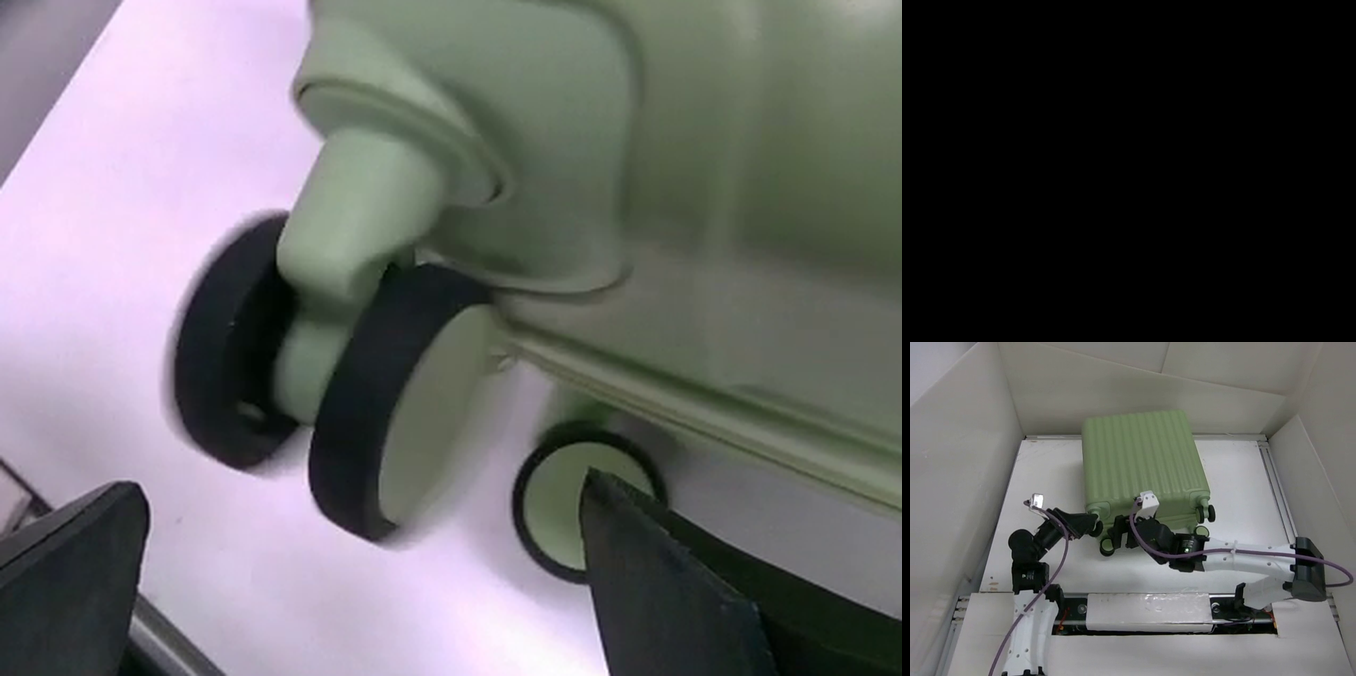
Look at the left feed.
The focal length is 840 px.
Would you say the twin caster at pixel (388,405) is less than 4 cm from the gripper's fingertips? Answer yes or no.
Yes.
